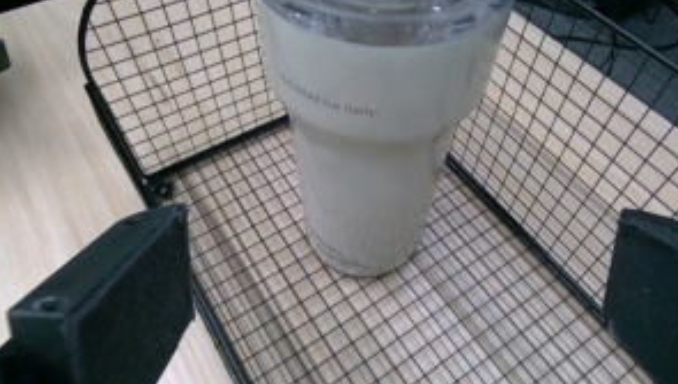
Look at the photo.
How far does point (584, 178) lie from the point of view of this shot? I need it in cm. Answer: roughly 38 centimeters
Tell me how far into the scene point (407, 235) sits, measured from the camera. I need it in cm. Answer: roughly 29 centimeters
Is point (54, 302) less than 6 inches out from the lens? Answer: yep
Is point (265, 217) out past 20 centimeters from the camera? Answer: yep
